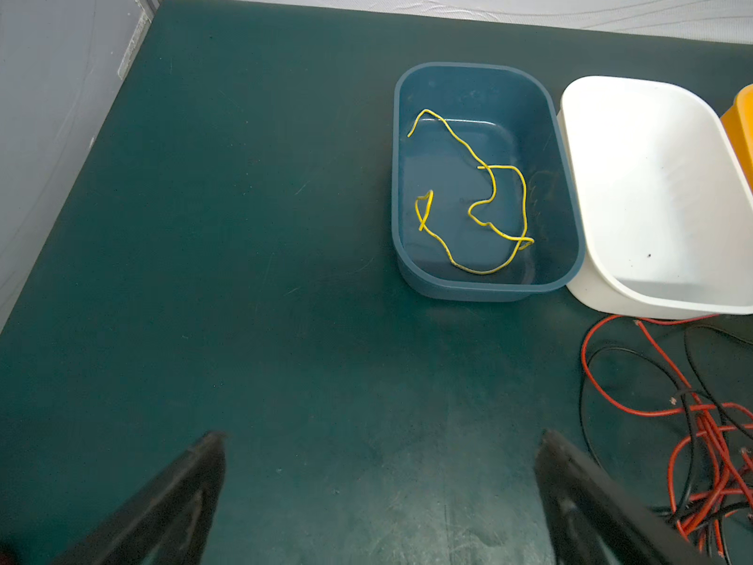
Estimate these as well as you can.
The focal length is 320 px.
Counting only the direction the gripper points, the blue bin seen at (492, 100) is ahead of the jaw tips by 353 millimeters.
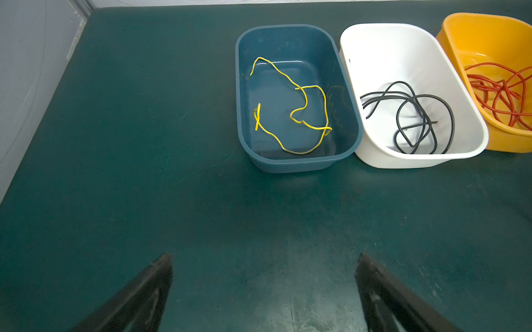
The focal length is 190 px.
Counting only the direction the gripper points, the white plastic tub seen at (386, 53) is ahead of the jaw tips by 348 millimeters.
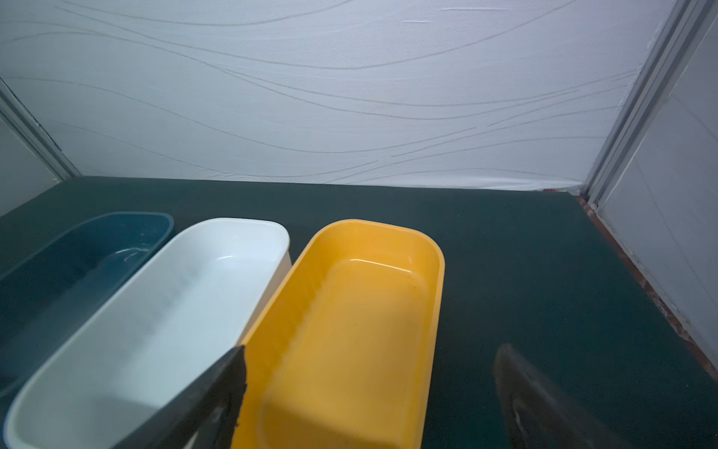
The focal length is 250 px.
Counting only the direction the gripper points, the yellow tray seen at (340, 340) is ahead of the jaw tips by 130 millimeters.
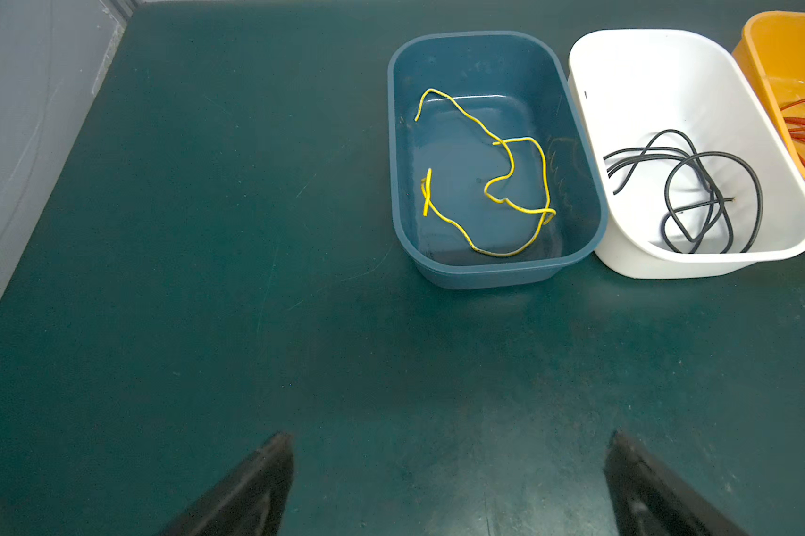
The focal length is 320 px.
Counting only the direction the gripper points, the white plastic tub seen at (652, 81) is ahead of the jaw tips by 350 millimeters.
